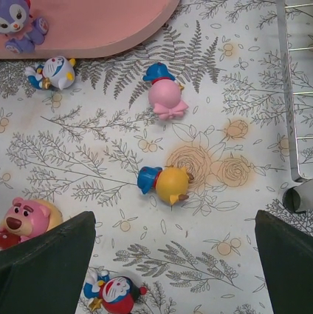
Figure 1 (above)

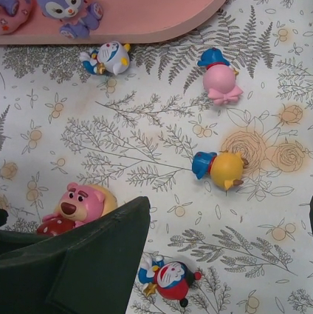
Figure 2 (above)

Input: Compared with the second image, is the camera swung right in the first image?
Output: yes
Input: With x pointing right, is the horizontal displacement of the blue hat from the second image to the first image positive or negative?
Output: negative
